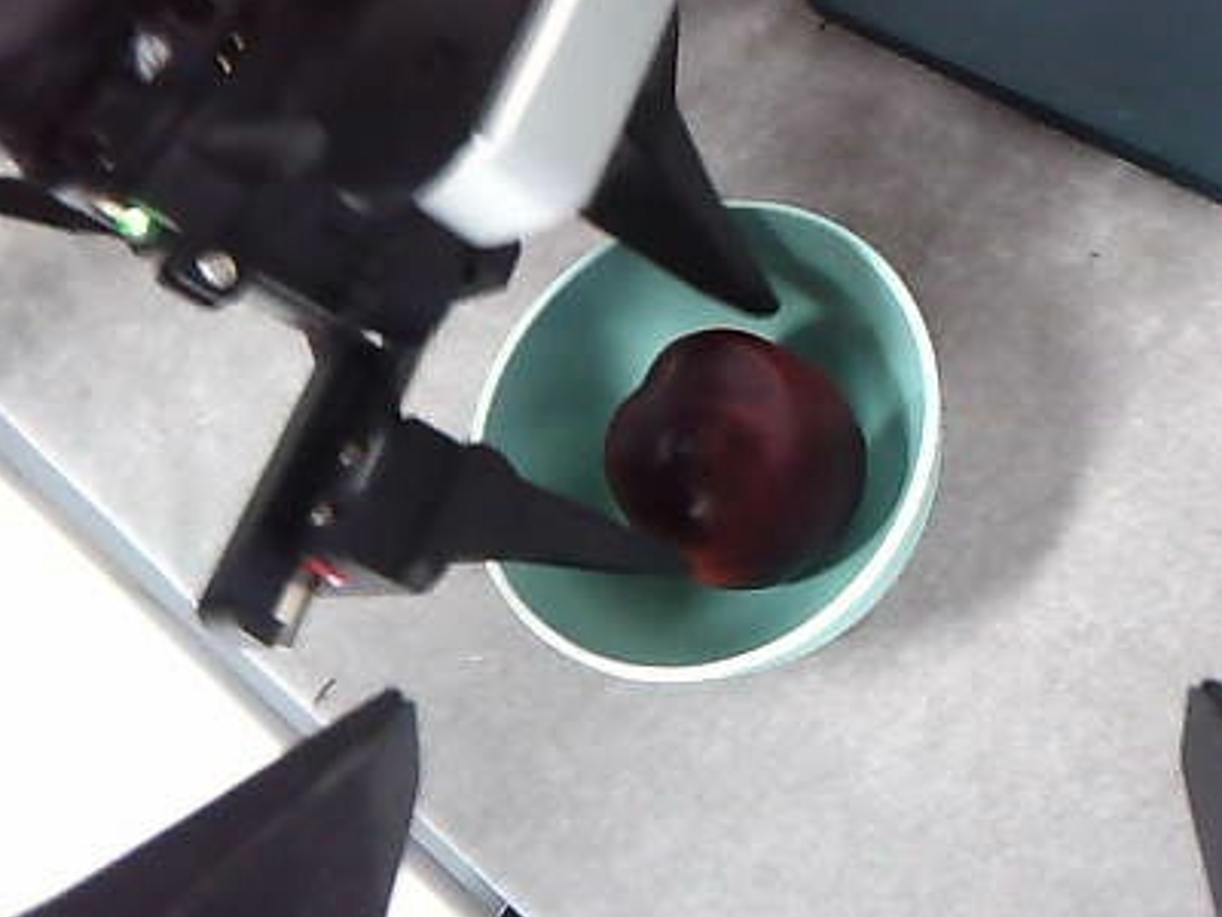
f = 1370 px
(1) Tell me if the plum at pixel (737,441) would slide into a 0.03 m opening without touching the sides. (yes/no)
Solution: no
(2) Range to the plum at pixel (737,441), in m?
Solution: 0.308 m
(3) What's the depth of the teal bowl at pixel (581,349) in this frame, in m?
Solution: 0.352 m
